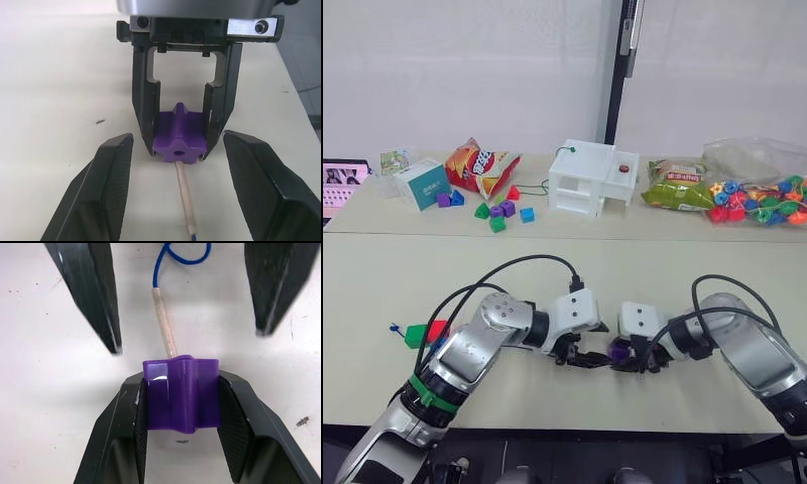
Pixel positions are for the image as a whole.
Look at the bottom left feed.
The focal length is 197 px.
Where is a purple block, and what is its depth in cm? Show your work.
Position in the image: (181, 393)
Opposite edges: (180, 355), (185, 433)
Size in pixels = √((185 − 180)² + (433 − 355)²) = 78 px
True size ≈ 3.0 cm
Distance from the camera = focal length × true size ÷ size in pixels = 197 × 3.0 ÷ 78 = 7.6 cm
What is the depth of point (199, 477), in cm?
7.8
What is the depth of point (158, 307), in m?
0.107
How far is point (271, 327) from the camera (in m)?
0.066
